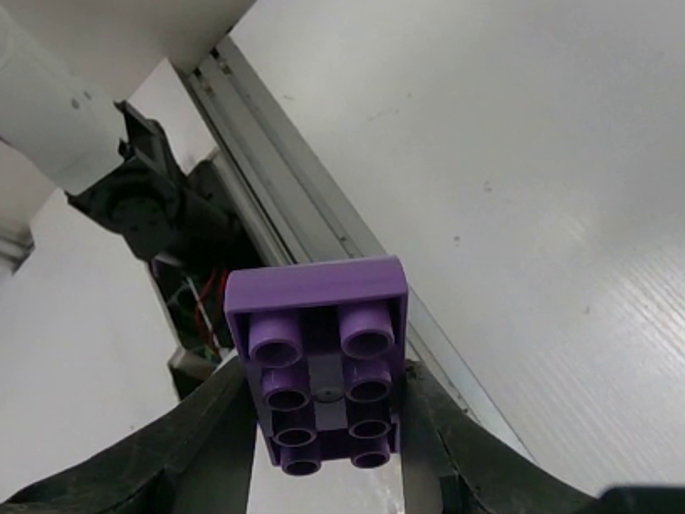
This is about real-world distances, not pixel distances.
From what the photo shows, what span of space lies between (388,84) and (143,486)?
495mm

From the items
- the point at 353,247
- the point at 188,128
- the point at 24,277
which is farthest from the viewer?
the point at 24,277

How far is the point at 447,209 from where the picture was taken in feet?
1.504

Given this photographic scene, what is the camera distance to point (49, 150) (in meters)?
0.427

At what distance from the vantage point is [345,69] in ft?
1.902

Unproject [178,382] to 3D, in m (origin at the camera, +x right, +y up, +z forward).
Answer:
(-0.139, -0.107, 0.558)

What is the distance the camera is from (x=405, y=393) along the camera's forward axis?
128 millimetres

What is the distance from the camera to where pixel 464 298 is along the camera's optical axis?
424mm

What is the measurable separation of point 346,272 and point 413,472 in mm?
36

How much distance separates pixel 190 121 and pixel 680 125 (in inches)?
18.45

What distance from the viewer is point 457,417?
0.104 meters

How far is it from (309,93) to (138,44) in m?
0.253

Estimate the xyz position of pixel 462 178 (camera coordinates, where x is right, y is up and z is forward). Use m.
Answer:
(0.083, 0.054, 0.460)

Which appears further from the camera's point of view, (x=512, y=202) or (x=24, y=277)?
(x=24, y=277)

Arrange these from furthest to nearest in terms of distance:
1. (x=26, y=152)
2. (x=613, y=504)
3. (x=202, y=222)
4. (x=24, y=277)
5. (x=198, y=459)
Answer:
(x=24, y=277) → (x=202, y=222) → (x=26, y=152) → (x=198, y=459) → (x=613, y=504)

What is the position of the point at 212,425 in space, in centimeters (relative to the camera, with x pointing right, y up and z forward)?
(-2.0, -2.6, 10.0)

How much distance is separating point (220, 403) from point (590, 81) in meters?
0.388

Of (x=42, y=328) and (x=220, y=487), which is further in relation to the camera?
(x=42, y=328)

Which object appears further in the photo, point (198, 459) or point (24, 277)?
point (24, 277)

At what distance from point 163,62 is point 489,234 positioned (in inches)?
19.08

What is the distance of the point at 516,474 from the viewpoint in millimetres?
81

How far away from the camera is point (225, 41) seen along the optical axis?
0.729 metres

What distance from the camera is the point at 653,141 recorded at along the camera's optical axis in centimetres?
38.5
